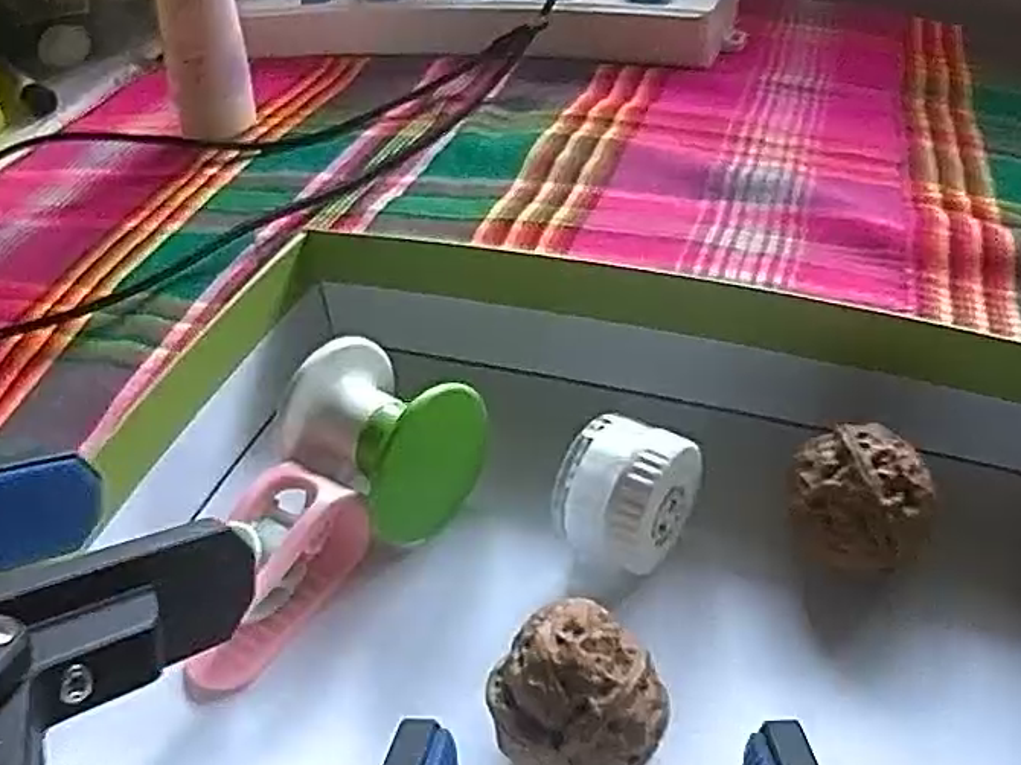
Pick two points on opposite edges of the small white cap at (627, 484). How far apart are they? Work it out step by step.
True size: about 2.6 cm
Edges: (593, 560), (654, 428)
Size in the image = sqrt((654 - 593)^2 + (560 - 428)^2) = 145 px
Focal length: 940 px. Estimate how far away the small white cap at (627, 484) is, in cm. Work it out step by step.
Depth = focal length * true size / size in the image = 940 * 2.6 / 145 = 16.9 cm
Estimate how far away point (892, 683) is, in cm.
16.5
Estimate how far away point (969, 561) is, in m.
0.181
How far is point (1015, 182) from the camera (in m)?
0.297
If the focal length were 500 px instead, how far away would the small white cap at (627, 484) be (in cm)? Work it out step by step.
Depth = focal length * true size / size in the image = 500 * 2.6 / 145 = 9.0 cm
